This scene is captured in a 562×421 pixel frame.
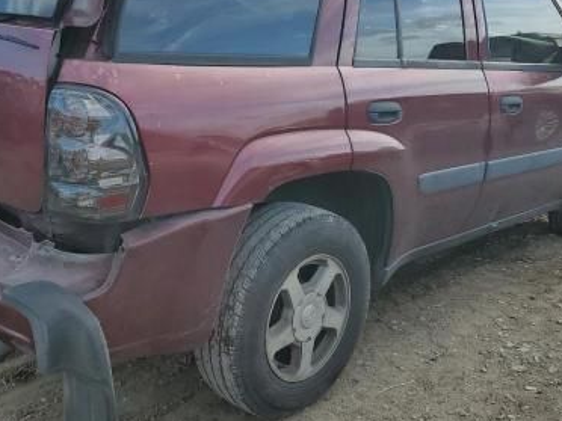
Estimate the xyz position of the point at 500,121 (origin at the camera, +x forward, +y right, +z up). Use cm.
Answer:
(349, 106, 43)

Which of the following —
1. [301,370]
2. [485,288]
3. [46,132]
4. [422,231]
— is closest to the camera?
[46,132]

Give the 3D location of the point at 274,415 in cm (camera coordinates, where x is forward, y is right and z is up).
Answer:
(272, -3, -76)

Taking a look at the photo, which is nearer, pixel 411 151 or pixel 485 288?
pixel 411 151

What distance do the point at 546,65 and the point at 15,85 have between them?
9.41ft

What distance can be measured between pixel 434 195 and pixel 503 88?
708 mm

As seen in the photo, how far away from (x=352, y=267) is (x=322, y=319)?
0.76 ft

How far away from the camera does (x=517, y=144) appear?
3.67 m

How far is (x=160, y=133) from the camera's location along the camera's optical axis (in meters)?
2.07

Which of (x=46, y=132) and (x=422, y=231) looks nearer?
(x=46, y=132)

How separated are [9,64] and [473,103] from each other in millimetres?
2074

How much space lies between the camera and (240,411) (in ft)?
9.27

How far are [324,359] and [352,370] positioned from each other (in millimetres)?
369

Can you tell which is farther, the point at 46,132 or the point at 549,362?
the point at 549,362

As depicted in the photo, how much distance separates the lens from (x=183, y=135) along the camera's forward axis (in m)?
2.13

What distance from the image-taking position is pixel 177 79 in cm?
214

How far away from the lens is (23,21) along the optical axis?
2.10 meters

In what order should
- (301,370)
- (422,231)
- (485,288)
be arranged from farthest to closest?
(485,288) → (422,231) → (301,370)

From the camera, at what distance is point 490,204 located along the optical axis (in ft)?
12.1

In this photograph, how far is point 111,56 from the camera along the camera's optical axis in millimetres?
2044

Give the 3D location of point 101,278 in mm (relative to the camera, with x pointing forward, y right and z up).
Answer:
(2102, -525, -198)

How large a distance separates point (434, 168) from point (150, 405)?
1.54 metres

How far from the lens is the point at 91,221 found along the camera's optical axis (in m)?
2.05
